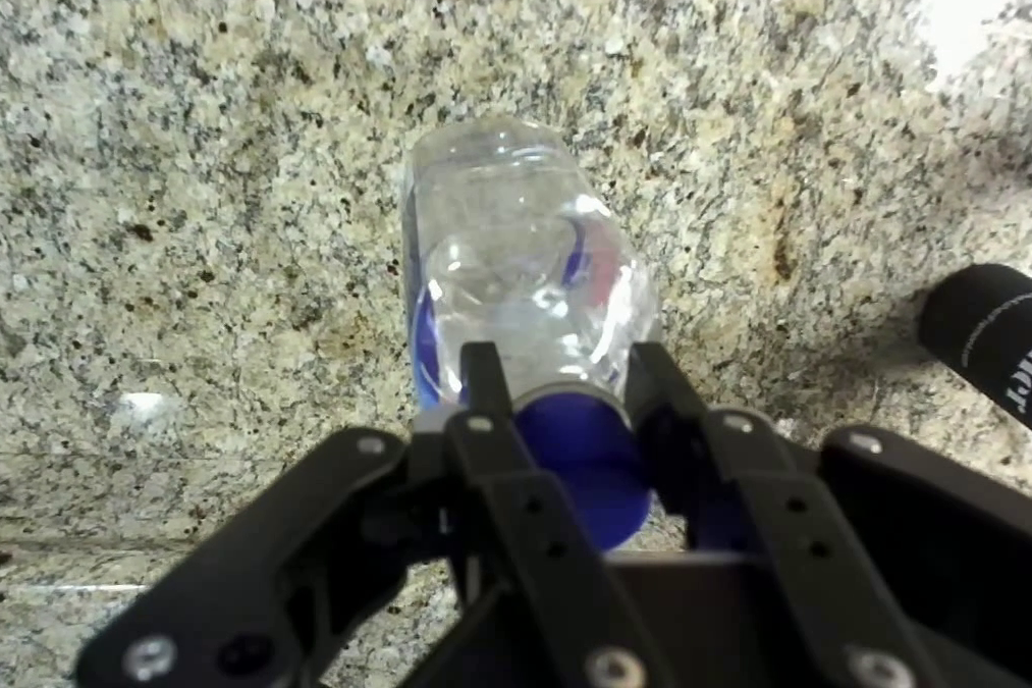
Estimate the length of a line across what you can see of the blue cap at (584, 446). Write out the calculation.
Physical size ≈ 3.3 cm
Edges: (547, 394), (641, 526)
Size in pixels = √((641 − 547)² + (526 − 394)²) = 162 px
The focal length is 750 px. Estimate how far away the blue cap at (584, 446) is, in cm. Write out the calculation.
Depth = focal length × physical size / size in pixels = 750 × 3.3 / 162 = 15.3 cm
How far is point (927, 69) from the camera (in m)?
0.41
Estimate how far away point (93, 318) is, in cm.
43.6
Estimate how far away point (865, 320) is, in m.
0.49
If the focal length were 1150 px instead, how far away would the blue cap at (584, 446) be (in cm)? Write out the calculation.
Depth = focal length × physical size / size in pixels = 1150 × 3.3 / 162 = 23.4 cm
